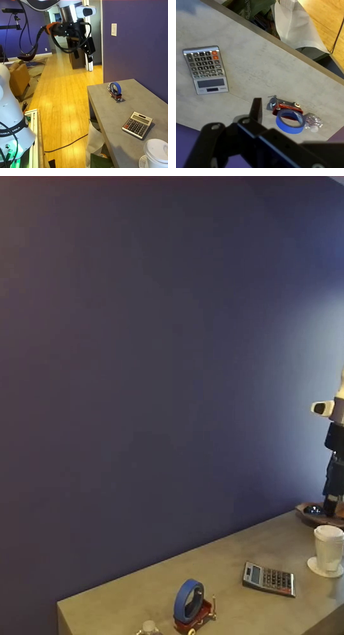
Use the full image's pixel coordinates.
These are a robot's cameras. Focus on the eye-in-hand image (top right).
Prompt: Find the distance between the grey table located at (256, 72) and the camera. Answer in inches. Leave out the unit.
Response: 21

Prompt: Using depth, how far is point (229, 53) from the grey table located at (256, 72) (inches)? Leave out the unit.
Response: 4

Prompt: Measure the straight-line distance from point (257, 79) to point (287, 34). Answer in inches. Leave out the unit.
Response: 19

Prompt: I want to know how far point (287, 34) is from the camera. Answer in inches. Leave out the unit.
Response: 37

